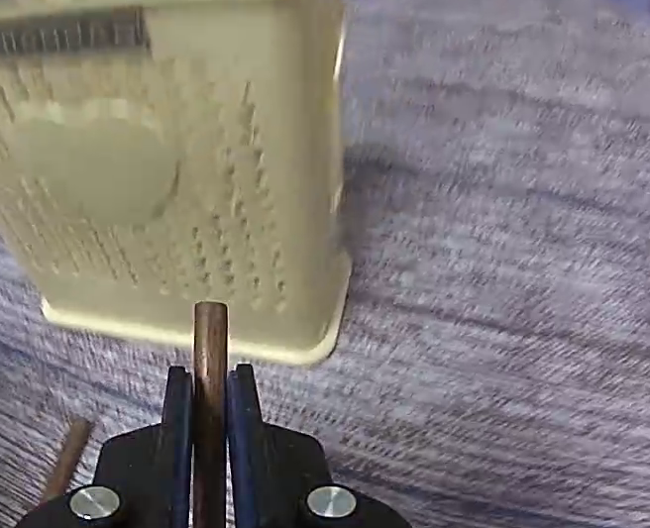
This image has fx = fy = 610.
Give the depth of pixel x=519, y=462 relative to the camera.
Roughly 206 mm.
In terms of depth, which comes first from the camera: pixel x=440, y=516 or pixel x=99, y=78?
The closer one is pixel x=99, y=78.
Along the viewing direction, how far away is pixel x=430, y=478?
The camera is 204 mm from pixel x=430, y=478.
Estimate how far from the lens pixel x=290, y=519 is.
That's 77 mm.
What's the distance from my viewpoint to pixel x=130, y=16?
Roughly 130 mm from the viewpoint.
